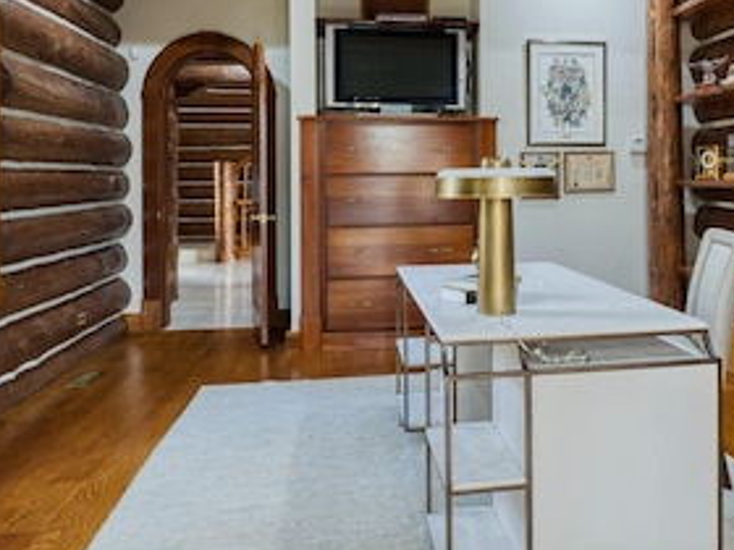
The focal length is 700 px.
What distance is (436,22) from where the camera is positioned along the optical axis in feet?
16.8

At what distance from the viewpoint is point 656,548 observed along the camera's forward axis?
2023 millimetres

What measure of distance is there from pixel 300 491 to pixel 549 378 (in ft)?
4.48

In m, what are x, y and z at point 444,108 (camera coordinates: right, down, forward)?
(0.62, -1.29, 5.26)

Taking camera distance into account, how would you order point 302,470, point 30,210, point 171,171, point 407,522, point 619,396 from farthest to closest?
point 171,171
point 30,210
point 302,470
point 407,522
point 619,396

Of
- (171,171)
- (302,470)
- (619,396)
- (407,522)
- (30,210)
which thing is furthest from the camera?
(171,171)

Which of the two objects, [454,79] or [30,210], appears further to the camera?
[454,79]

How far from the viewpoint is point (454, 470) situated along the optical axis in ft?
7.07

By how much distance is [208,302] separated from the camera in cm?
729

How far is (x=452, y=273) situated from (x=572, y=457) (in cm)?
123

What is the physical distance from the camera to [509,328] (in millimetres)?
2026

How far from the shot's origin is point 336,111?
5324 millimetres

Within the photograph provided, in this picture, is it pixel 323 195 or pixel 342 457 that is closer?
pixel 342 457

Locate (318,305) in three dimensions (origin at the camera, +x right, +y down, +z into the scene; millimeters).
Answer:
(-297, 184, 5224)

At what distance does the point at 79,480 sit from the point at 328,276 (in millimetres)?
2330

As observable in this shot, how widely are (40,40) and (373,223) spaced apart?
7.69 feet

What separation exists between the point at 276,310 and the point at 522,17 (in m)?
2.89

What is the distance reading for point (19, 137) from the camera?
416 centimetres

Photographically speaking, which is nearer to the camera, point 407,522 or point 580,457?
point 580,457

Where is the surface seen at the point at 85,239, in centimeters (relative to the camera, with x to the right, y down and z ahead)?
(-182, -28, 507)

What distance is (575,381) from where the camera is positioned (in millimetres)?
1922

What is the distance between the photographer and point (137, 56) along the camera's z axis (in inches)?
225

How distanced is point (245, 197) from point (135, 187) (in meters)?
5.21
